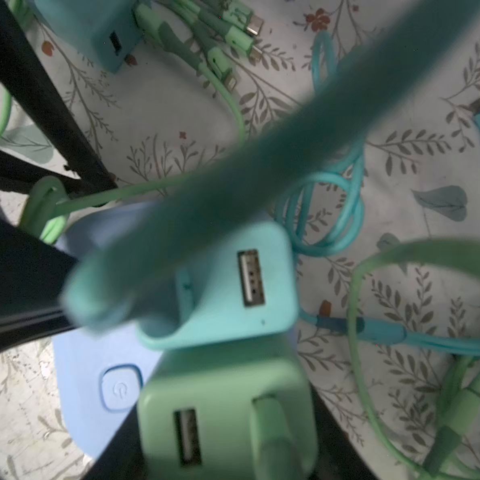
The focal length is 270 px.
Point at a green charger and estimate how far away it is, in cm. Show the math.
Pixel: (225, 403)
Edges: (140, 429), (312, 406)
Span in the image = √((312 - 140)² + (429 - 406)²) = 174 px
Physical span ≈ 4.0 cm
Distance from the camera = focal length × physical span / span in the image = 270 × 4.0 / 174 = 6.2 cm
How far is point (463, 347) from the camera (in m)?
0.128
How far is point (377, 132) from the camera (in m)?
0.150
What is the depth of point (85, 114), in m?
0.145
